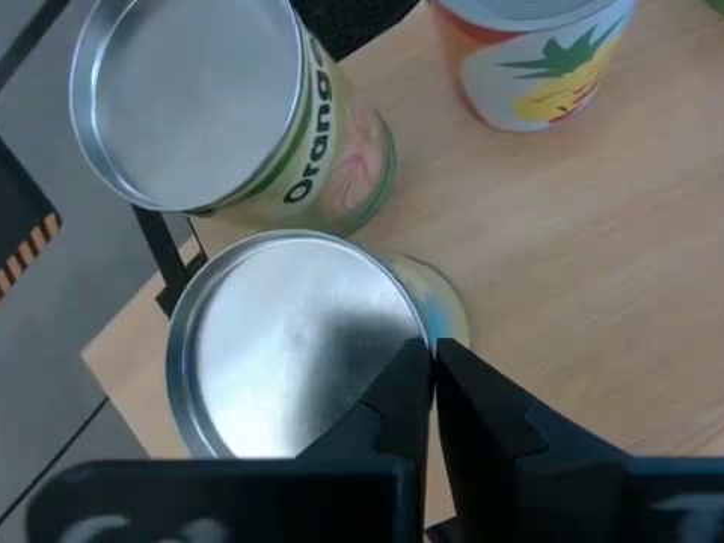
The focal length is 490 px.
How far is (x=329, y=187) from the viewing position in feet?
0.523

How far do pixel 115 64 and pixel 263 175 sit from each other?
0.053m

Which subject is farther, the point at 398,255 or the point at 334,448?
the point at 398,255

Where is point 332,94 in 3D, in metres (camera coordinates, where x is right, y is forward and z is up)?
(-0.008, 0.140, 0.050)

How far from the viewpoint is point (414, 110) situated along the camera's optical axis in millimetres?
213

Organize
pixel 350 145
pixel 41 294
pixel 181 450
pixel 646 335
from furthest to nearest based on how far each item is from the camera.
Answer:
pixel 41 294
pixel 181 450
pixel 646 335
pixel 350 145

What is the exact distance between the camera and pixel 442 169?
20.9 centimetres

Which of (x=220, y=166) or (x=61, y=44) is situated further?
(x=61, y=44)

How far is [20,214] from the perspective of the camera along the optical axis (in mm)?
1489

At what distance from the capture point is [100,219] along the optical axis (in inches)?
54.96

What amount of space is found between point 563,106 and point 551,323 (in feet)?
0.272

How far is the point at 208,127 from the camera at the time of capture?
5.02 inches

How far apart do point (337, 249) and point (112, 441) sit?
57.44 inches

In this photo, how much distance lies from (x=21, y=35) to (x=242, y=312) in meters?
1.880

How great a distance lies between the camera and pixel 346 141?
153 mm

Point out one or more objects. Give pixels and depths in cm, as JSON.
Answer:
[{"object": "orange-labelled can", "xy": [223, 104], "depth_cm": 12.6}, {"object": "pineapple-labelled can", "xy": [539, 55], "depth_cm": 12.9}]

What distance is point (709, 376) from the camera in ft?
0.575

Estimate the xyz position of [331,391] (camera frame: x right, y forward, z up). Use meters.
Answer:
(-0.007, 0.119, -0.029)
